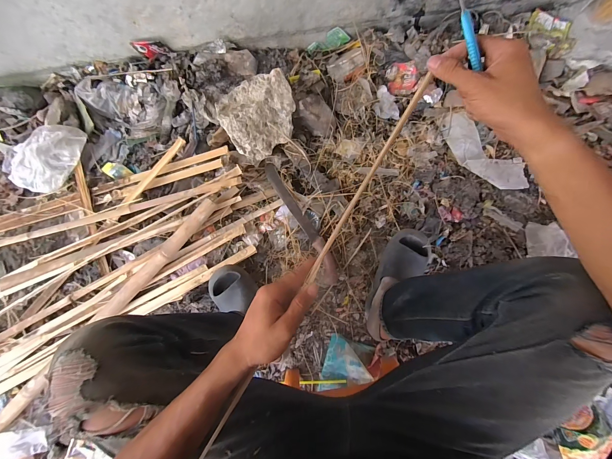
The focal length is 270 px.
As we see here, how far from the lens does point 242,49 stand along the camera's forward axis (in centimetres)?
83.0

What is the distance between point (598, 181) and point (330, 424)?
0.47 meters

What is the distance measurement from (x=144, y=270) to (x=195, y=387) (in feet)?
1.79

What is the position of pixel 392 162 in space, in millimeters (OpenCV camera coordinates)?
(269, -208, 836)

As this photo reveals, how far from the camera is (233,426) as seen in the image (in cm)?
39.7

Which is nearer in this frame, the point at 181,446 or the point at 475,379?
the point at 181,446

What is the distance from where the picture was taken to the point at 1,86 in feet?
2.70

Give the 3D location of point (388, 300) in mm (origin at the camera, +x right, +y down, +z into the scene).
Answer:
(199, 170, 644)

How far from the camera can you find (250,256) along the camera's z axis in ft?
2.58

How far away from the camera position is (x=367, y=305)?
780 mm

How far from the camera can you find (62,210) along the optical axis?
0.82 metres

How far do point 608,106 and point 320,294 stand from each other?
3.423 feet

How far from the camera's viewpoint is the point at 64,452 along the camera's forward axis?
2.475 feet

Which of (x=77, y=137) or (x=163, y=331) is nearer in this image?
(x=163, y=331)

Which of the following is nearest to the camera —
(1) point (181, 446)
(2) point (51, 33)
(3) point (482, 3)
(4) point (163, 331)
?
(1) point (181, 446)

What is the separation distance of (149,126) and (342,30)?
0.67 meters

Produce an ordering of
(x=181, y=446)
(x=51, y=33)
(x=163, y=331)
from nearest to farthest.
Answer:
(x=181, y=446), (x=163, y=331), (x=51, y=33)

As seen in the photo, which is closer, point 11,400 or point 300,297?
point 300,297

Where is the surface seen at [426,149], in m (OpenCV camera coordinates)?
(0.372, -0.247, 0.829)

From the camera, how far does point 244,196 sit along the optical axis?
2.690ft

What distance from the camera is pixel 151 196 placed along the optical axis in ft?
2.70

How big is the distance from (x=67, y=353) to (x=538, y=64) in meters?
1.29

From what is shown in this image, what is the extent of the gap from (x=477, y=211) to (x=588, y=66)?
0.57 meters
